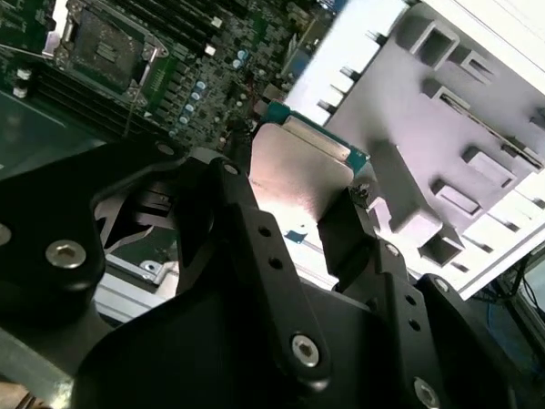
### How far does the camera sit from point x=40, y=370?
5.6 cm.

### Point x=511, y=311 vs point x=348, y=160: is the first one nearer the camera? (Y/N)
N.

### If you measured straight from the cpu at x=299, y=177 to point x=54, y=4 with a ruler, what would you get?
31.7 cm.

### Camera-to-point x=210, y=41 range?
32.2 cm.

